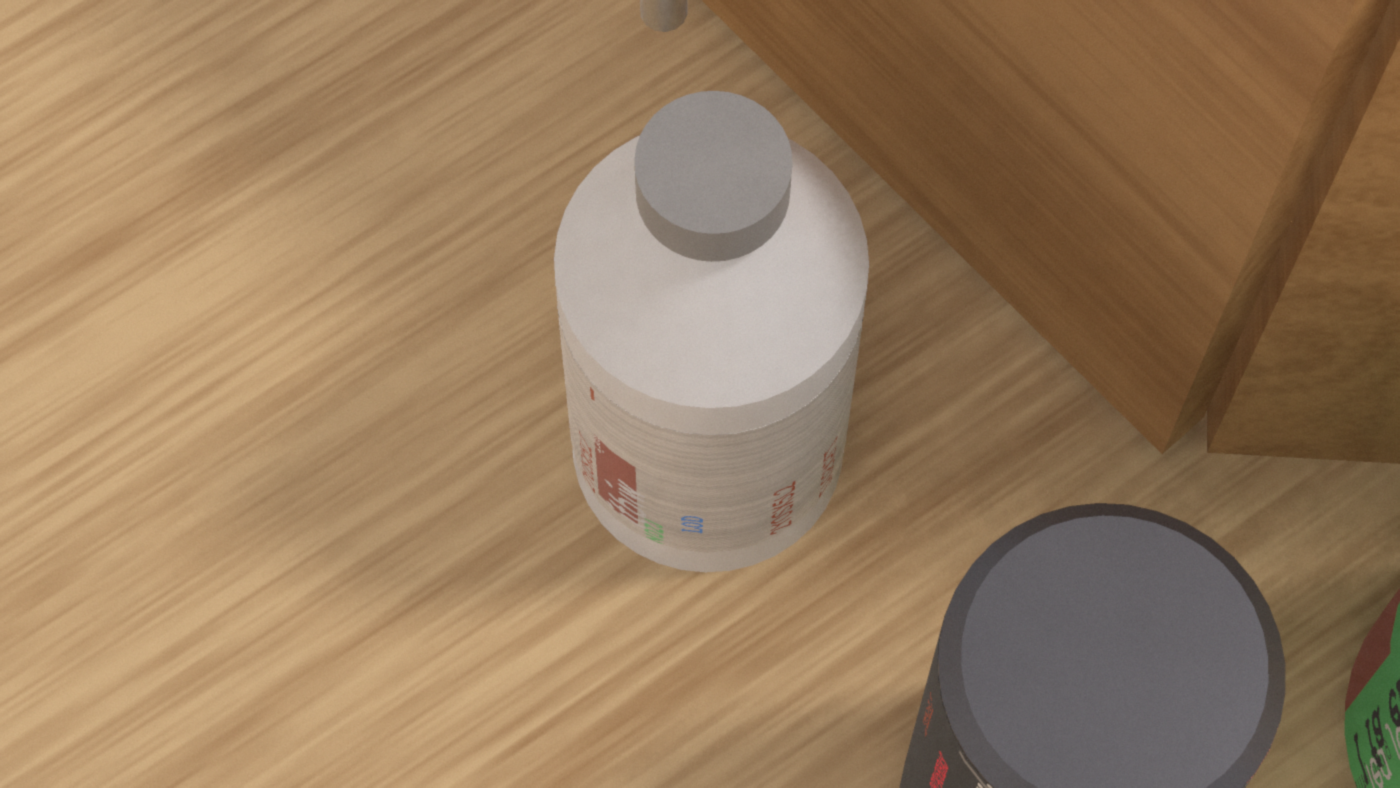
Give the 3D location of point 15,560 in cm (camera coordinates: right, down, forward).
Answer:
(-16.0, 3.9, 70.2)

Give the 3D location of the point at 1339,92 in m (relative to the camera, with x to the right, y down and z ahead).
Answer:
(0.117, -0.055, 0.549)

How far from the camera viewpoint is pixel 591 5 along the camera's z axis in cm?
75.5

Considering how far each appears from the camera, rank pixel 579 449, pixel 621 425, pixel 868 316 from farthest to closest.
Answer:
pixel 868 316 > pixel 579 449 > pixel 621 425

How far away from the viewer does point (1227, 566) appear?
1.885 ft

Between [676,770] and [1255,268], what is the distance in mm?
176

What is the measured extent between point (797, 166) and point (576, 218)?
0.05 m

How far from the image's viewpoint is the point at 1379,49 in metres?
0.54

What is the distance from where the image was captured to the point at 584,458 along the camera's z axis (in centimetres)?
67.7

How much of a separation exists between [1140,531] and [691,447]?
0.10 metres

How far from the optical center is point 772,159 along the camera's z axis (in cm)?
57.1

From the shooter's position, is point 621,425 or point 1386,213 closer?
point 1386,213

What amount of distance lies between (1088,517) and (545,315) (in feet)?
0.62

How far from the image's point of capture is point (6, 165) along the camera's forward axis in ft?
2.42

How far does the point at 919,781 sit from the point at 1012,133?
14.2 centimetres

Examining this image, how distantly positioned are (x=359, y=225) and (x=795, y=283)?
6.88 inches

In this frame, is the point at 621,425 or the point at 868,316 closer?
the point at 621,425

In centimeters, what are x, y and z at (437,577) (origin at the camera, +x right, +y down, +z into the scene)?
(-6.1, 4.3, 70.0)

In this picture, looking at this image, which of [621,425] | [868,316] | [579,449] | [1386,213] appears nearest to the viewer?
[1386,213]

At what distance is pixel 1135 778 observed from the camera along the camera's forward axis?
0.56 meters

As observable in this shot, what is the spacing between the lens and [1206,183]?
0.59m

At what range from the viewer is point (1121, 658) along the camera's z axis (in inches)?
22.33
